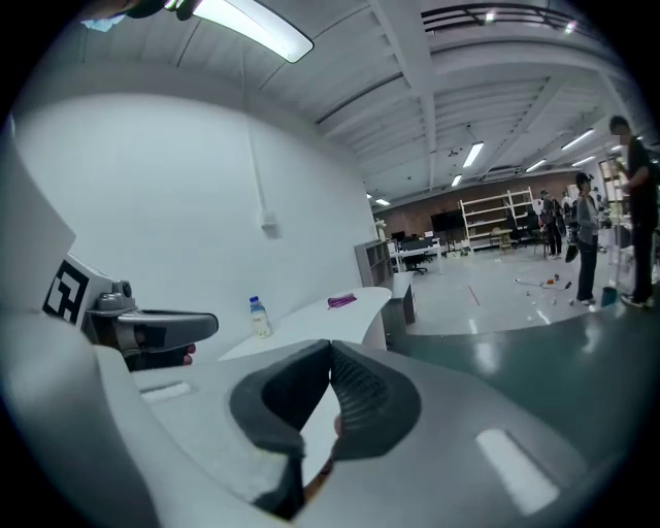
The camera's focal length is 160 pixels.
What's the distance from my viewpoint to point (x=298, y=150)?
About 120 cm

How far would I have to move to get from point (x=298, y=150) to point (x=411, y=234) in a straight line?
About 466 cm

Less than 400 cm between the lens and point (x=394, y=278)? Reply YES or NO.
YES

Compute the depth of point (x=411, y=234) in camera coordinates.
About 480 cm

